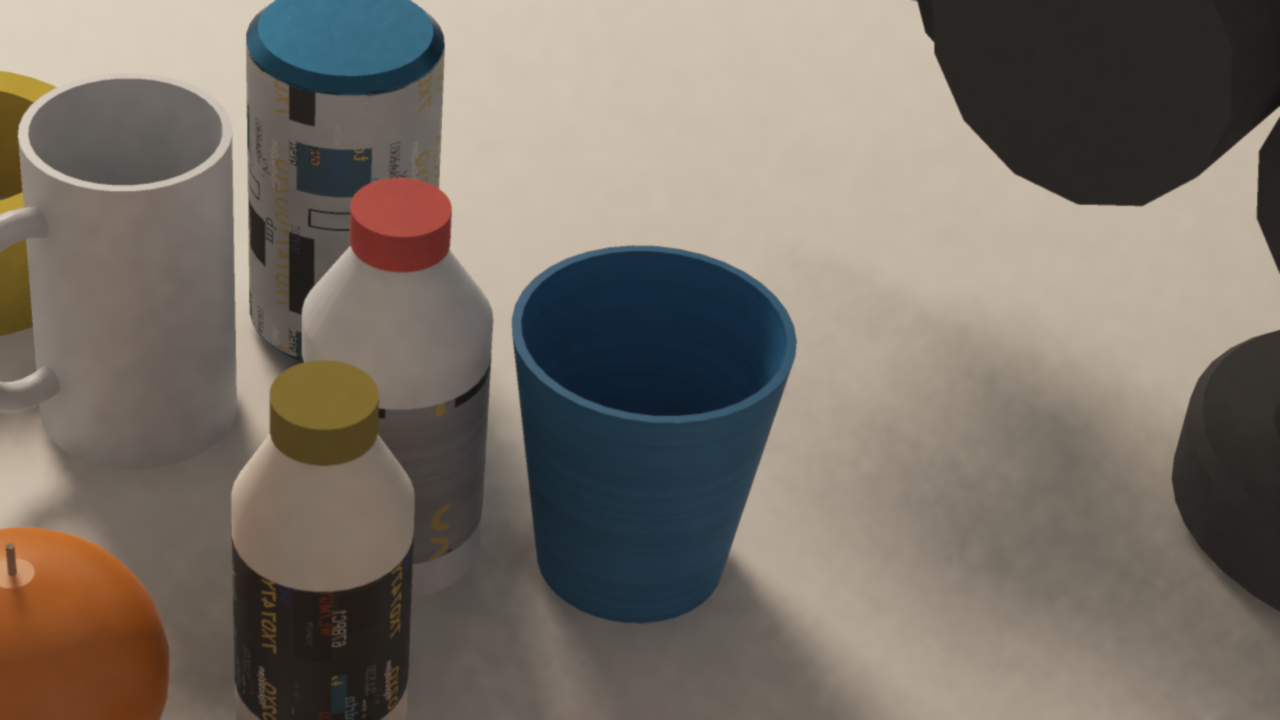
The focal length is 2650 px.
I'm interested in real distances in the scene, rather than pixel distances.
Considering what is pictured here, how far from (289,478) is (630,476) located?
0.114 metres

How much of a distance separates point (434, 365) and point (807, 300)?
9.21 inches

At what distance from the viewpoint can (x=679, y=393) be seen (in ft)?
2.843

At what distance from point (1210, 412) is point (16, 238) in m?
0.398

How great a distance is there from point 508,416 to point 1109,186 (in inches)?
9.12

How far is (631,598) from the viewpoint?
83.7cm

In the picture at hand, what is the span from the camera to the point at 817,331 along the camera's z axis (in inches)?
38.30

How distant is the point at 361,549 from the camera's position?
73.6cm

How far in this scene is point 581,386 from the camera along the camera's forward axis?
86.0cm

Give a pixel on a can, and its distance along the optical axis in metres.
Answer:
(330, 136), 0.868 metres

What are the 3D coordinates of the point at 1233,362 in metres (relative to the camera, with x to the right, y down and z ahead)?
(0.206, 0.001, 0.921)

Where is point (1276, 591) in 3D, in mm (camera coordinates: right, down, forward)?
(208, 76, 867)

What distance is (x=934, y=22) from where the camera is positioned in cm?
82.1

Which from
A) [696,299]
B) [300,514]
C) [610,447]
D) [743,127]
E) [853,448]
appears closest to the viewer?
[300,514]

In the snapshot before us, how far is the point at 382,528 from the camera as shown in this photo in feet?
2.424

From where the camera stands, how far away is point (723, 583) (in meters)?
0.864

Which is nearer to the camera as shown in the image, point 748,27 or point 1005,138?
point 1005,138

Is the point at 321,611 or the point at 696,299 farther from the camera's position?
the point at 696,299
